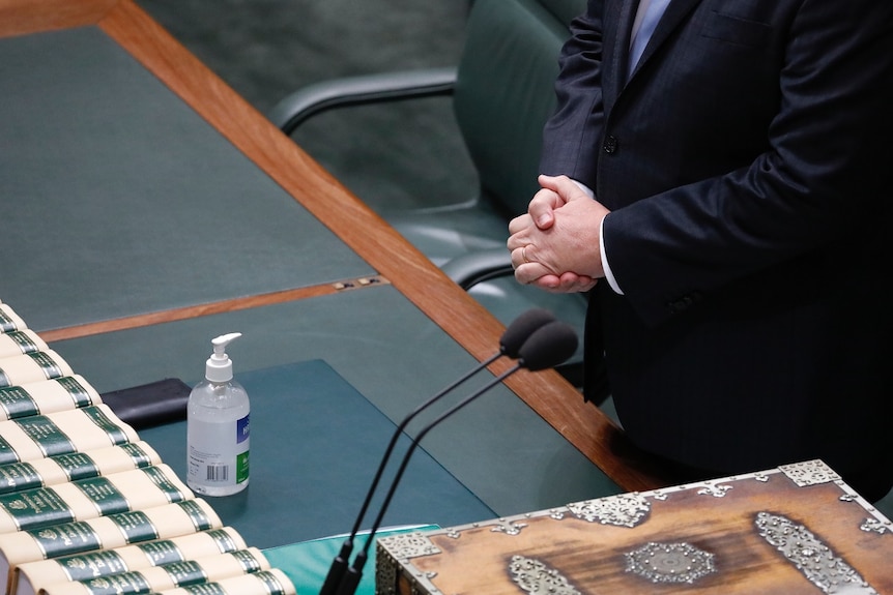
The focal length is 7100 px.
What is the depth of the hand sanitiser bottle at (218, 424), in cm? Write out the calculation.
Edge pixels: (219, 336), (217, 496)
Real size: about 20.2 cm
Size in the image = sqrt((219 - 217)^2 + (496 - 336)^2) = 160 px
Depth = focal length * real size / size in the image = 7100 * 20.2 / 160 = 896.4 cm
